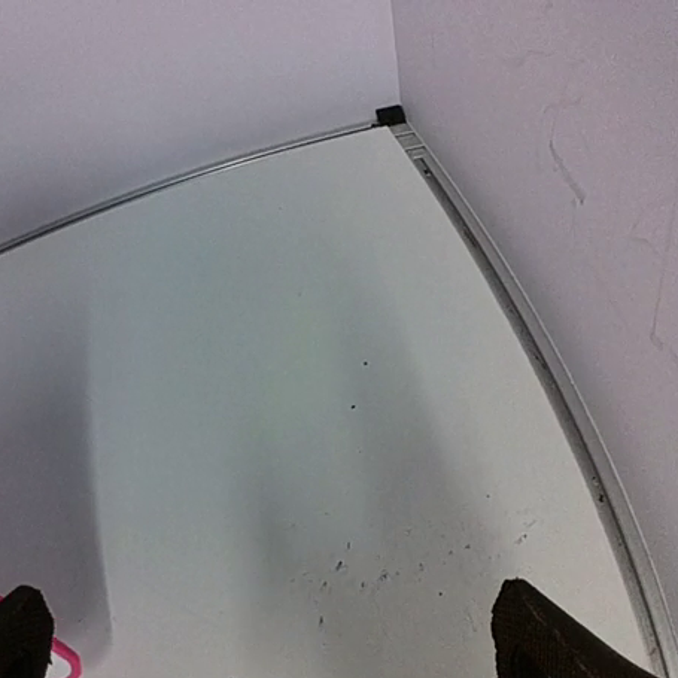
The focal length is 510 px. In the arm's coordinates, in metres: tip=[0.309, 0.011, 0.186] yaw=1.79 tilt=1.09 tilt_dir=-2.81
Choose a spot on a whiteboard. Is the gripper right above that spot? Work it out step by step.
Whiteboard: at (234, 413)
Where the gripper would land: (357, 651)
Gap right in the picture ≈ -0.072 m
Gap up in the picture ≈ 0.159 m
Picture right, in the arm's axes = (cos(yaw), sin(yaw)) = (cos(1.79), sin(1.79)) = (-0.217, 0.976)
Picture up, in the arm's axes = (-sin(yaw), cos(yaw)) = (-0.976, -0.217)
Move = gap right × picture right + gap up × picture up = -0.072 × (-0.217, 0.976) + 0.159 × (-0.976, -0.217) = (-0.140, -0.105) m
Goal = tip + move = (0.309, 0.011) + (-0.140, -0.105) = (0.169, -0.094) m
Distance to move = √((-0.140)² + (-0.105)²) = 0.175 m
Lined up (within 0.02 m)? 0.175 ≥ 0.02, so no
